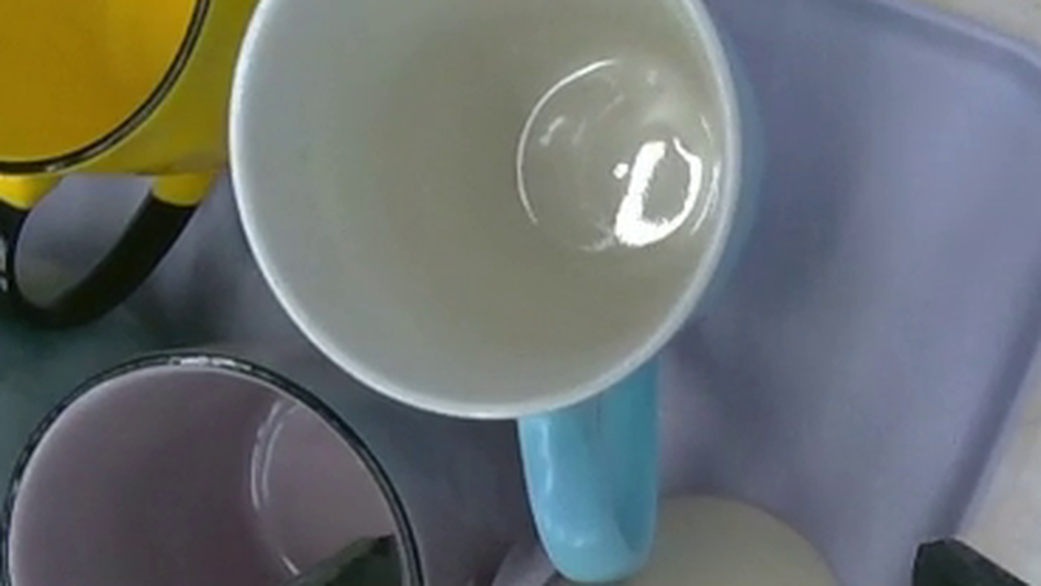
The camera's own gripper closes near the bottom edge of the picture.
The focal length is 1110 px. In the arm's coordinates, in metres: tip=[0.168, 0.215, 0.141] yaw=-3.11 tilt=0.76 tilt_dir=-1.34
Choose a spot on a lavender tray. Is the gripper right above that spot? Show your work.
Lavender tray: pixel (844, 392)
Going straight down, the gripper lands at: (757, 426)
Offset right in the picture ≈ 0.021 m
Offset up in the picture ≈ 0.009 m
Picture right, in the arm's axes = (cos(yaw), sin(yaw)) = (cos(-3.11), sin(-3.11)) = (-1.000, -0.032)
Picture up, in the arm's axes = (-sin(yaw), cos(yaw)) = (0.032, -1.000)
Move = offset right × picture right + offset up × picture up = 0.021 × (-1.000, -0.032) + 0.009 × (0.032, -1.000) = (-0.021, -0.010) m
Goal = tip + move = (0.168, 0.215) + (-0.021, -0.010) = (0.147, 0.205) m
Distance to move = √((-0.021)² + (-0.010)²) = 0.023 m
Lined up (within 0.02 m)? 0.023 ≥ 0.02, so no
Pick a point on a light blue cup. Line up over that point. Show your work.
Light blue cup: pixel (493, 114)
Going straight down, the gripper lands at: (757, 426)
Offset right in the picture ≈ -0.055 m
Offset up in the picture ≈ 0.072 m
Picture right, in the arm's axes = (cos(yaw), sin(yaw)) = (cos(-3.11), sin(-3.11)) = (-1.000, -0.032)
Picture up, in the arm's axes = (-sin(yaw), cos(yaw)) = (0.032, -1.000)
Move = offset right × picture right + offset up × picture up = -0.055 × (-1.000, -0.032) + 0.072 × (0.032, -1.000) = (0.057, -0.070) m
Goal = tip + move = (0.168, 0.215) + (0.057, -0.070) = (0.225, 0.145) m
Distance to move = √(0.057² + (-0.070)²) = 0.090 m
Lined up already (within 0.02 m)? 0.090 ≥ 0.02, so no
